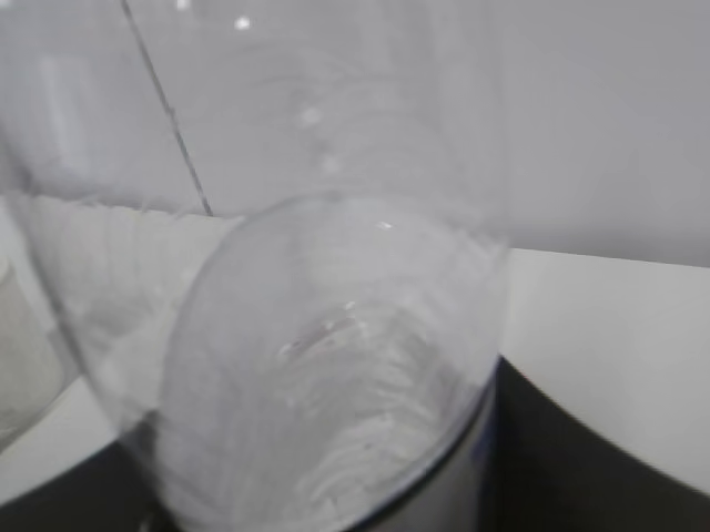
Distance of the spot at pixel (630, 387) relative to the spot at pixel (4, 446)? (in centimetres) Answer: I'd say 35.3cm.
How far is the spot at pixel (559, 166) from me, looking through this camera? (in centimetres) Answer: Roughly 34.6cm from the viewpoint.
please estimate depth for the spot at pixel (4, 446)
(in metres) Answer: 0.328m, roughly.
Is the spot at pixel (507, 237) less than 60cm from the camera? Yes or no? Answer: Yes
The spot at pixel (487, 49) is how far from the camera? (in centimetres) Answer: About 32.4cm from the camera.
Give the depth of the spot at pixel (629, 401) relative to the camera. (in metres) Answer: Around 0.260m.
